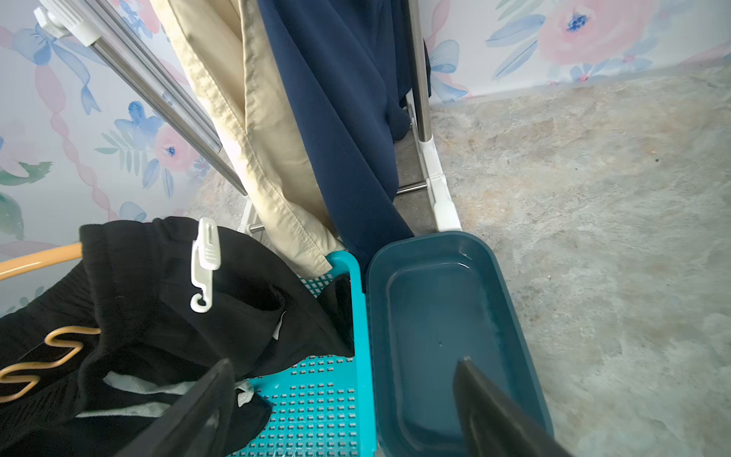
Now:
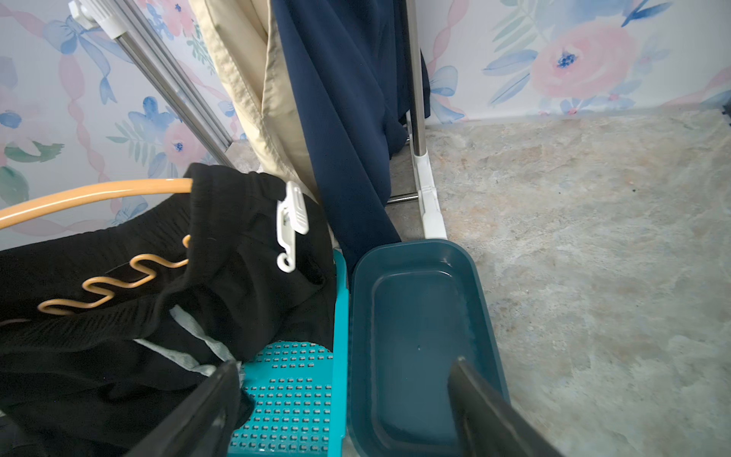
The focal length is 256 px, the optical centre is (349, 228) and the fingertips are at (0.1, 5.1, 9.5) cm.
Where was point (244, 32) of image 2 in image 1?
[221, 39]
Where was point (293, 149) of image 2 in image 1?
[283, 160]
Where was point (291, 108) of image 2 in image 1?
[277, 119]
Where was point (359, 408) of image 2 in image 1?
[385, 410]
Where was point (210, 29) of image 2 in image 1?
[181, 40]
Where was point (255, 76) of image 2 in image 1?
[236, 87]
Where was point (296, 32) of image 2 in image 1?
[286, 32]
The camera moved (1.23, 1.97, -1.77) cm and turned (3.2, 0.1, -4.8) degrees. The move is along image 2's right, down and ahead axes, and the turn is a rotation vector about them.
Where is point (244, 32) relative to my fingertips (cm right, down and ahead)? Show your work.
In image 1: (221, 39)
Lens distortion: small, but non-square pixels can throw off triangulation
Estimated depth ≈ 18.8 cm
Right of the camera ≈ -7.7 cm
Down from the camera ≈ -13.5 cm
From the fingertips = (right, down, depth) − fingertips = (-7.7, -13.5, 18.8) − (0.1, 5.1, 9.5) = (-7.8, -18.6, 9.3) cm
Would the fingertips close on that exact spot? no
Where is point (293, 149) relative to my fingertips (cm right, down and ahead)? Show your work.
In image 1: (283, 160)
Lens distortion: small, but non-square pixels can throw off triangulation
Estimated depth ≈ 27.2 cm
Right of the camera ≈ -5.9 cm
Down from the camera ≈ -7.8 cm
From the fingertips = (right, down, depth) − fingertips = (-5.9, -7.8, 27.2) − (0.1, 5.1, 9.5) = (-6.0, -12.9, 17.7) cm
Would the fingertips close on that exact spot? no
